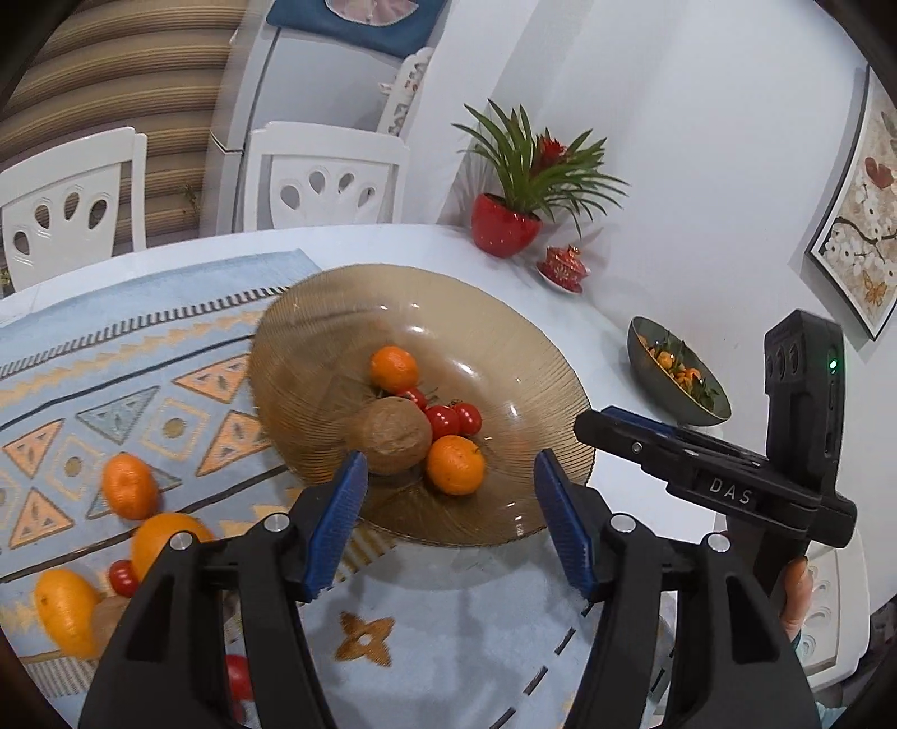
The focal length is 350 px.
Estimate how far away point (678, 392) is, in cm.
45.1
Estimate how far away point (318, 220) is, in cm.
61.0
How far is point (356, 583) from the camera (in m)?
0.182
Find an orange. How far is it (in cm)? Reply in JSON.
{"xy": [456, 464], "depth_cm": 23.4}
